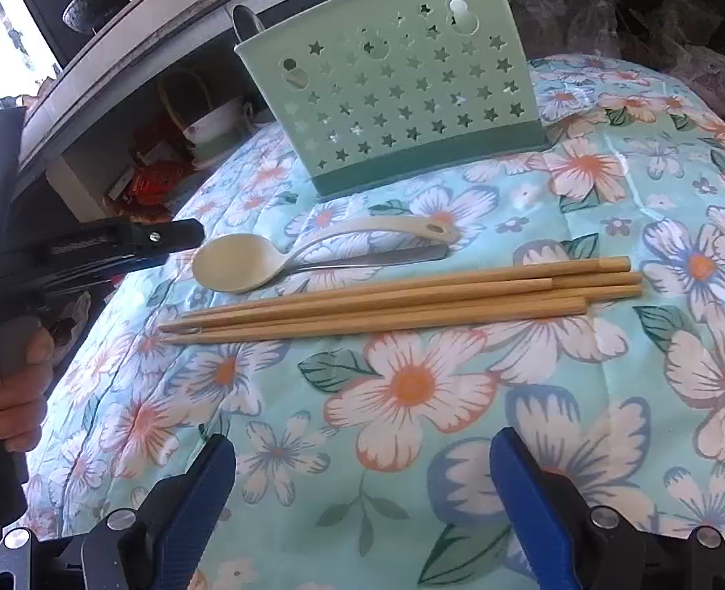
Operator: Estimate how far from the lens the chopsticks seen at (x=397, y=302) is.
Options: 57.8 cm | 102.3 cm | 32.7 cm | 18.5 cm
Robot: 18.5 cm
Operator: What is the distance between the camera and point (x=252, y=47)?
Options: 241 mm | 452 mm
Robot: 241 mm
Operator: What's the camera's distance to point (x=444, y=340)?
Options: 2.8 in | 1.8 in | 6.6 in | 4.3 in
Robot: 6.6 in
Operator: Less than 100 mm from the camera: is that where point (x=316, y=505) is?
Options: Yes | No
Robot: No
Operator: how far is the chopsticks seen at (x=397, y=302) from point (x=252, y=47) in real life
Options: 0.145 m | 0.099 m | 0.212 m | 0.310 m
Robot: 0.212 m
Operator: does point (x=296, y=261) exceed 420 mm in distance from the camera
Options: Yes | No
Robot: No
